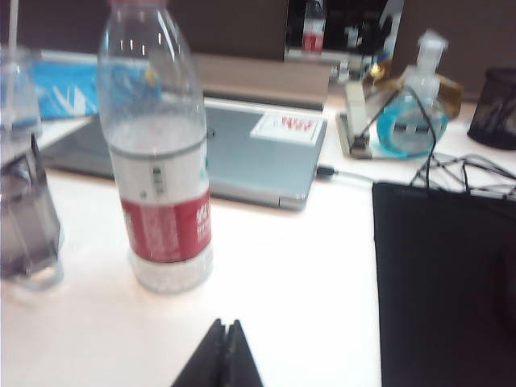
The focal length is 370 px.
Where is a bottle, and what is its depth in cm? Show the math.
Position in the image: (158, 153)
Edge pixels: (108, 150), (206, 140)
Apparent span = √((206 - 108)² + (150 - 140)²) = 99 px
Actual span ≈ 5.9 cm
Depth = focal length · actual span / apparent span = 370 · 5.9 / 99 = 22.1 cm
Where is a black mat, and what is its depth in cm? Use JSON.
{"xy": [447, 281], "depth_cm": 30.4}
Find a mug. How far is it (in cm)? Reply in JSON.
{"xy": [27, 214], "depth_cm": 25.7}
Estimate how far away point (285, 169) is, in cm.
41.6
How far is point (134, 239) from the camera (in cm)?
25.9
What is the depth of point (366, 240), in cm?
35.0
